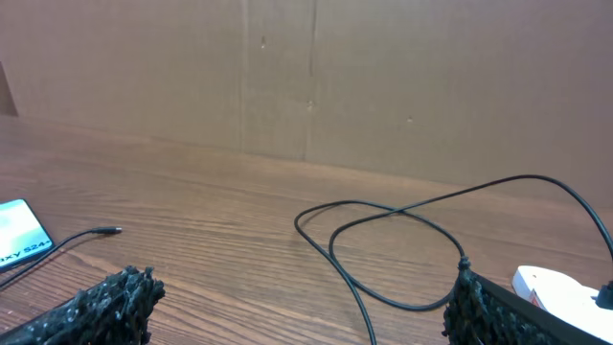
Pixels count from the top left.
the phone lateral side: left
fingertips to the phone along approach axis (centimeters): 22.5
